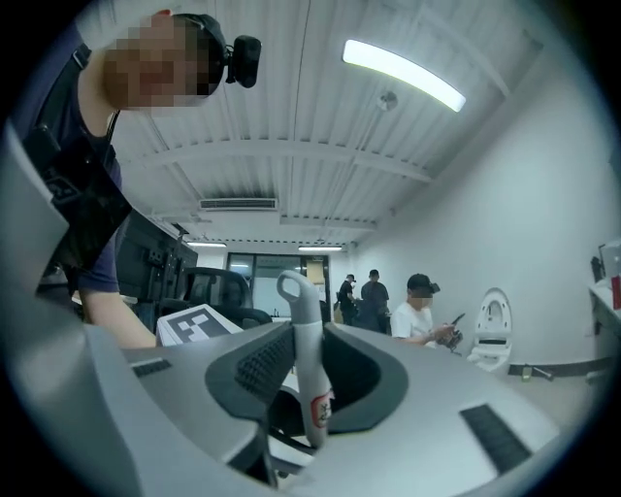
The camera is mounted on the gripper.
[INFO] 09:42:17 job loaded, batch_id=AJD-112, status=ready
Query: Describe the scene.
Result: A fisheye view shows a white-walled room with a ribbed ceiling, where a grey and black gripper holds a pale object with a ring at one end. A person wearing a cap with a device attached leans in on the left. Further back, another person in a white T-shirt looks at a handheld device, and two people in dark clothes stand near the glass doors.
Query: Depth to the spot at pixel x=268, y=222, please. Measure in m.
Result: 2.89
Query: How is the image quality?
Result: Fisheye-distorted, with dark corners and blurred faces.
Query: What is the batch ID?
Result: AJD-112
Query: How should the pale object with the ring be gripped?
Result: Gently, around its body, keeping it upright.
